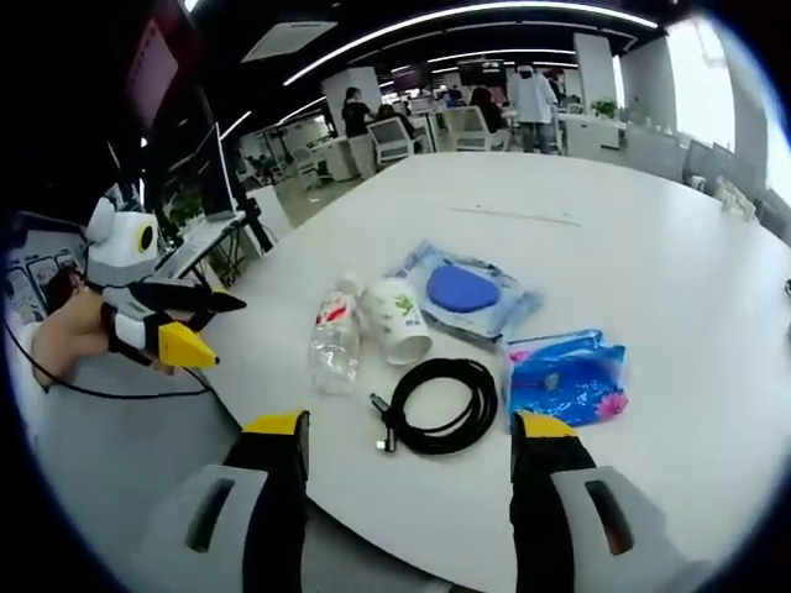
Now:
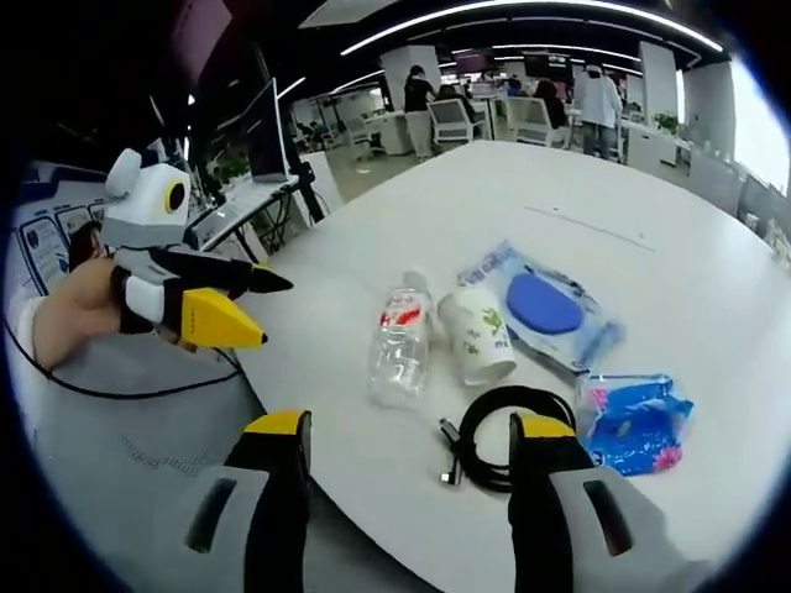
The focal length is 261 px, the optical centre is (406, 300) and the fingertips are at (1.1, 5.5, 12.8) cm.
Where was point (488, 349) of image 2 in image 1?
[399, 327]
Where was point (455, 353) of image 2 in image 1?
[377, 339]
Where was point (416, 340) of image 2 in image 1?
[343, 331]
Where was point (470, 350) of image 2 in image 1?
[385, 331]
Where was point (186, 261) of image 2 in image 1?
[159, 290]
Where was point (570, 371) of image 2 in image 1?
[486, 339]
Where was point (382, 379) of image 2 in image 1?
[321, 371]
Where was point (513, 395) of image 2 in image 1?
[436, 368]
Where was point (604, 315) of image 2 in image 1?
[521, 288]
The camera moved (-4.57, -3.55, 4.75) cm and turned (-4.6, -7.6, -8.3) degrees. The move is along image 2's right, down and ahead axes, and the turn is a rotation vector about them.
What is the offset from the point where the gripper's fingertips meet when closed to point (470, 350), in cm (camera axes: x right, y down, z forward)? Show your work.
Same point in image 1: (385, 331)
Lens distortion: small
Without the rotation = (385, 331) rotated by (4.6, 7.6, 8.3) degrees = (417, 309)
Shift in x = 417 - 470 = -53 px
Pixels from centre = 417 - 406 = 11 px
Depth = (focal length * move right - pixels from centre * move ahead) / shift = (261 * (-4.57) - 11 * 4.75) / (-53) = (-1192.77 - 52.25) / (-53) = -1245.02 / (-53) = 23.5 cm
Right of the camera ≈ 5.9 cm
Down from the camera ≈ 4.6 cm
From the fingertips = (right, down, depth) - fingertips = (5.9, 4.6, 23.5) - (1.1, 5.5, 12.8) = (4.8, -0.9, 10.7) cm
Between the fingers? no
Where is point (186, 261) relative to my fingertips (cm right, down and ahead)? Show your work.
Same point in image 1: (159, 290)
Lens distortion: too large to triangulate
Estimated depth ≈ 16.3 cm
Right of the camera ≈ -19.1 cm
Down from the camera ≈ -3.4 cm
From the fingertips = (right, down, depth) - fingertips = (-19.1, -3.4, 16.3) - (1.1, 5.5, 12.8) = (-20.2, -8.9, 3.5) cm
Between the fingers? no
